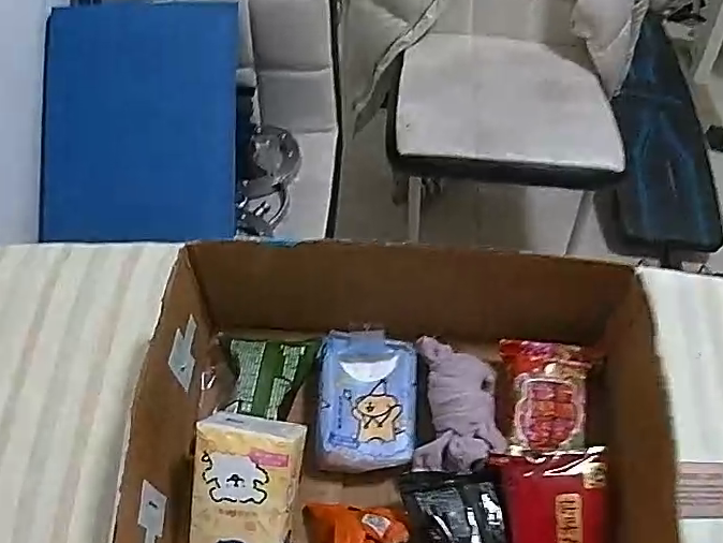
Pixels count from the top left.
**Question:** Image-space vertical direction needed to move the cardboard box @ (466, 301) onto the blue tissue pack: up or down?
**Answer:** down

**Question:** If the gripper fingers can only open to 0.2 m, is the blue tissue pack narrow enough to fit between them? (Y/N)
**Answer:** Y

